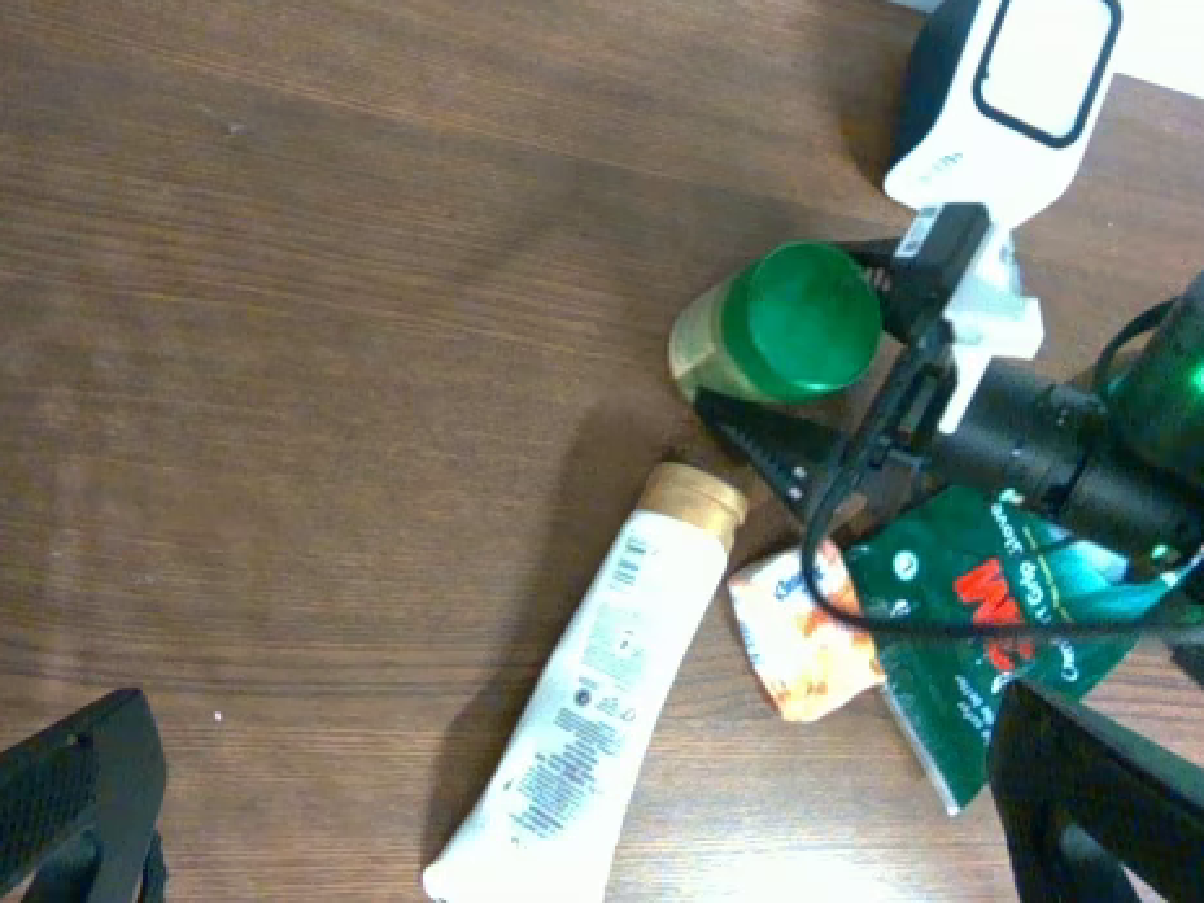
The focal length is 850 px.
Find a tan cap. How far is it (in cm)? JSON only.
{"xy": [691, 496], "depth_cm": 37.1}
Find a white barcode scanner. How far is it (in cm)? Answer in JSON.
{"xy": [1013, 48], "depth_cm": 43.0}
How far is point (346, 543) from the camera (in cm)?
36.6
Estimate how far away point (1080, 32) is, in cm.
43.6
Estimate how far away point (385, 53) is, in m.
0.406
